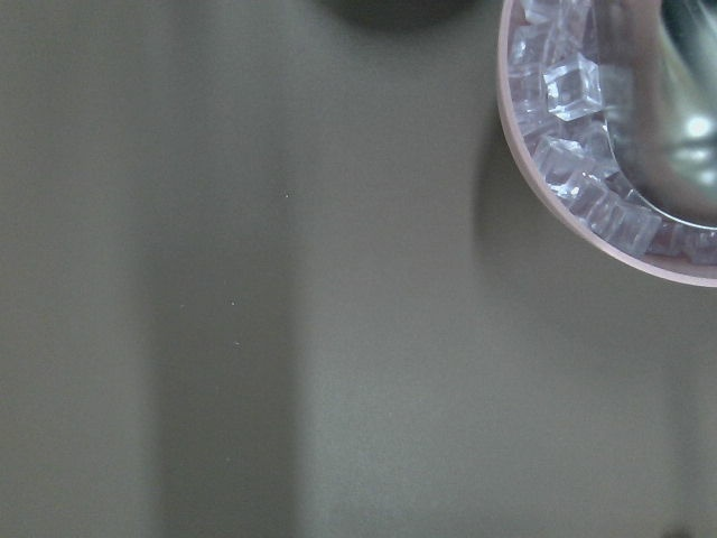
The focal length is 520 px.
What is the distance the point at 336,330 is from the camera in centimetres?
32.4

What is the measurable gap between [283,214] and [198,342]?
0.097 metres

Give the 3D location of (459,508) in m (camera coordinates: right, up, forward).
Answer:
(0.063, -0.152, 0.326)

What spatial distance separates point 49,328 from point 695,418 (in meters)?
0.409

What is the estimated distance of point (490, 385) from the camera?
12.70 inches

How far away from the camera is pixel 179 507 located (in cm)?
33.2

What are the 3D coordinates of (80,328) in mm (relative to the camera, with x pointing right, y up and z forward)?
(-178, -39, 329)

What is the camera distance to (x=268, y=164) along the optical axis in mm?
321

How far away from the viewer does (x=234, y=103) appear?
0.320 meters

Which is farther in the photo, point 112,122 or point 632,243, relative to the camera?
point 112,122

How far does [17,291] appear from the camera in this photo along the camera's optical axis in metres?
0.330

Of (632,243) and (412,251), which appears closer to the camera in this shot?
(632,243)

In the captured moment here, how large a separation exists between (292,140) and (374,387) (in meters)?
0.162

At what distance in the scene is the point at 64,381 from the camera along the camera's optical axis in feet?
1.085

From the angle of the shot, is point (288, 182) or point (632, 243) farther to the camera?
point (288, 182)

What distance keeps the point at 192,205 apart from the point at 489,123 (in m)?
0.190

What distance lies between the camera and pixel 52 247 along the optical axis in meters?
0.328

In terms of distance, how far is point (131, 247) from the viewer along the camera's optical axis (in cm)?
32.6

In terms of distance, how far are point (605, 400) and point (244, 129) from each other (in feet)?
0.917

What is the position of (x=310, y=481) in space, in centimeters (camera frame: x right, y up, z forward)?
(-3.1, -13.6, 32.9)

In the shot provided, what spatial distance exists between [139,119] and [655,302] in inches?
13.33
